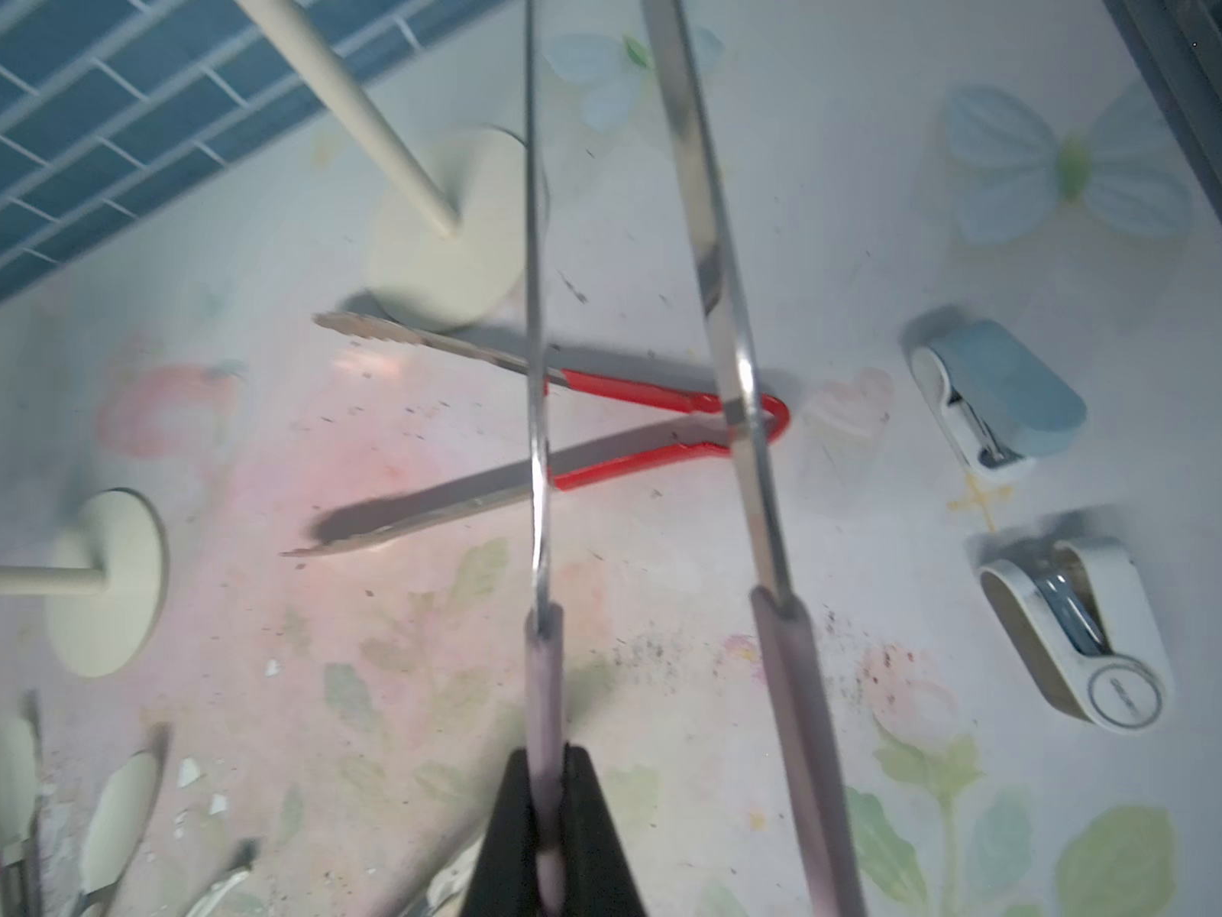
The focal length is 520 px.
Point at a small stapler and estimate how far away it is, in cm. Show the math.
Location: (1006, 409)
Endpoints: (960, 328), (1038, 457)
Span in pixels = √((1038 − 960)² + (457 − 328)²) = 151 px
Real span ≈ 5.9 cm
Distance from the camera = focal length × real span / span in pixels = 520 × 5.9 / 151 = 20.3 cm
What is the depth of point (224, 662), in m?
0.374
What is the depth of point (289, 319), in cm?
40.2
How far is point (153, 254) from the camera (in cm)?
47.5
